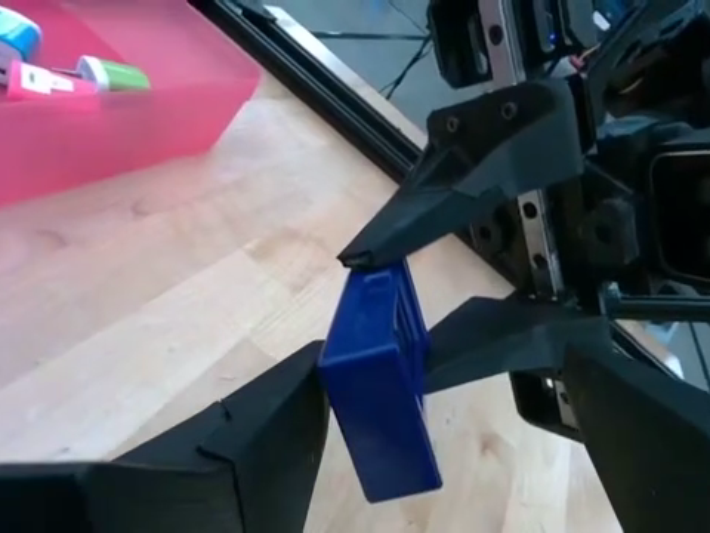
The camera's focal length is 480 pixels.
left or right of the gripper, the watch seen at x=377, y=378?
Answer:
Left
